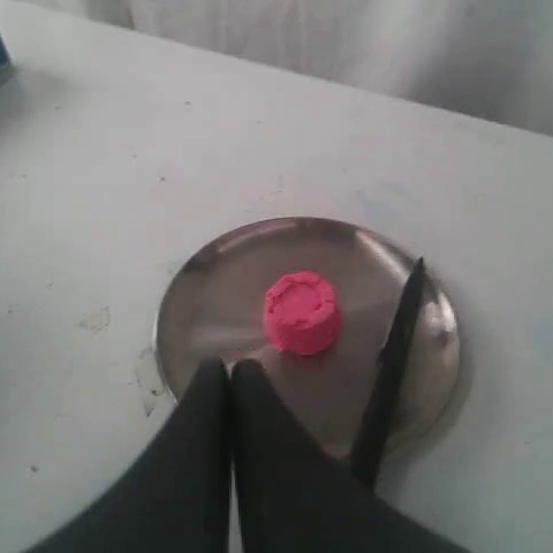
Q1. What's the pink dough located at column 303, row 319's width? (Unit: inches) Reply in plain English.
A1. To grasp the pink dough located at column 303, row 319, the gripper must open about 2.6 inches.

Q2. Tell me the distance from the viewpoint to the steel plate located at column 211, row 311. (Unit: inches) Reply in plain English.
A2. The estimated depth of the steel plate located at column 211, row 311 from the camera is 20.9 inches.

